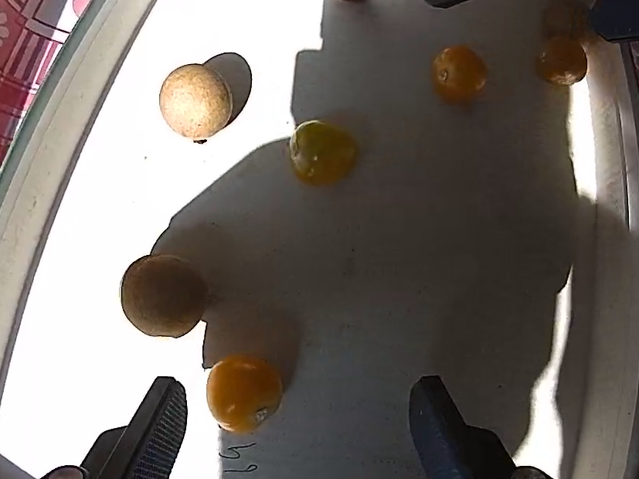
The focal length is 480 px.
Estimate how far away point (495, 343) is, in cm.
14.5
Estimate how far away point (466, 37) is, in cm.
18.0
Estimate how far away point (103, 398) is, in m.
0.14
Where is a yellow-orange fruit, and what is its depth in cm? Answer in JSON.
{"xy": [244, 393], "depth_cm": 12.6}
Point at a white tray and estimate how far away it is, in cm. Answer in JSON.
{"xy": [38, 168], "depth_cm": 14.8}
